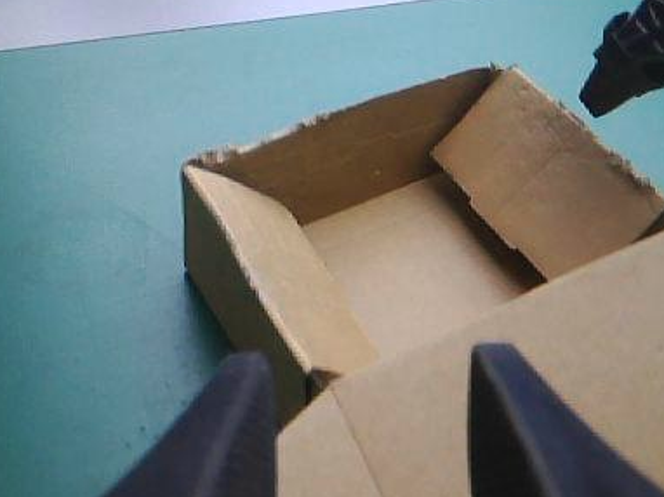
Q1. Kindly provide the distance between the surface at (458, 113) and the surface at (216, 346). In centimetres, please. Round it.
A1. Approx. 25 cm.

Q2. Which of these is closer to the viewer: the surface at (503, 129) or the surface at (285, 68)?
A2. The surface at (503, 129).

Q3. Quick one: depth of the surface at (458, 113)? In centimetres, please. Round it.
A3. Approx. 65 cm.

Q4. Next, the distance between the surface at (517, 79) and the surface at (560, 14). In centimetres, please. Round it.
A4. Approx. 31 cm.

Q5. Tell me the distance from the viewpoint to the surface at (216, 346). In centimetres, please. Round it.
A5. Approx. 58 cm.

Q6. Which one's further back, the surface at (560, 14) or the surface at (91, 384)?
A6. The surface at (560, 14).

